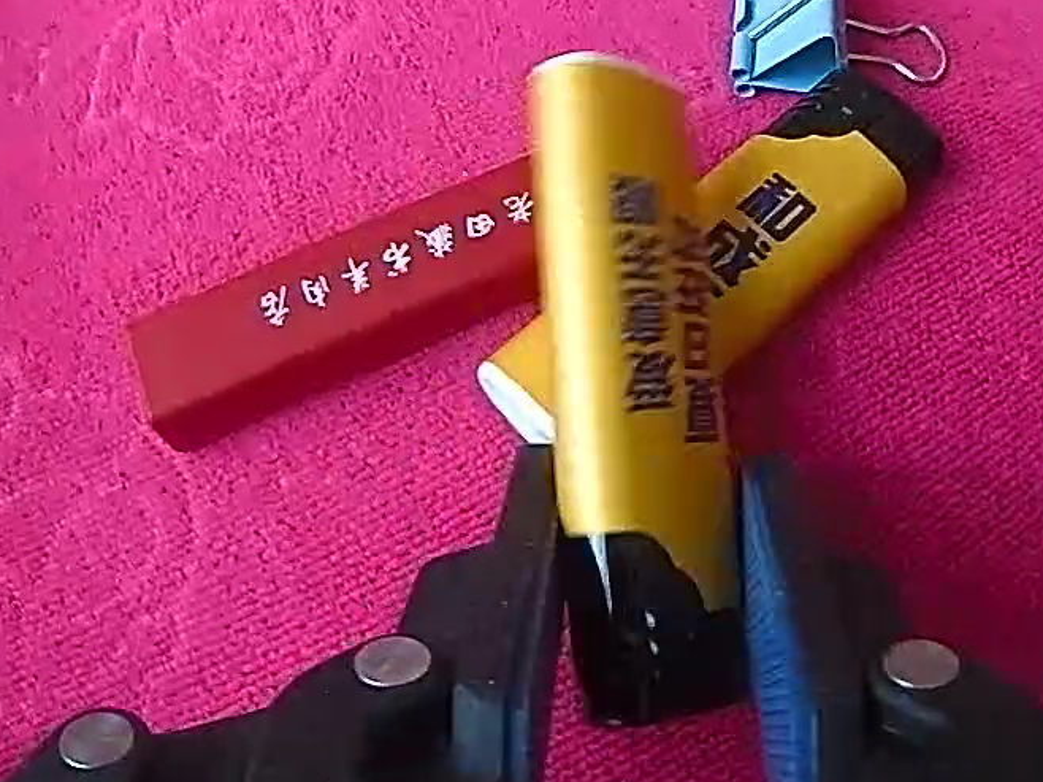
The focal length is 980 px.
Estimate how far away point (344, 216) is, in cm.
15.2
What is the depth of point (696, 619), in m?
0.103
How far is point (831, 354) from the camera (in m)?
0.143
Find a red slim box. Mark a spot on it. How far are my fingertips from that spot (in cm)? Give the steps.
Where the fingertips would meet: at (645, 504), depth ≈ 13.1 cm
Red slim box: at (382, 289), depth ≈ 13.1 cm
Ahead = object depth - fingertip depth = 13.1 - 13.1 = 0.0 cm
Right of the fingertips ≈ -3.6 cm
Down from the fingertips ≈ -2.9 cm
Total distance = √(ahead² + right² + down²) = √(0.0² + (-3.6)² + (-2.9)²) = 4.6 cm
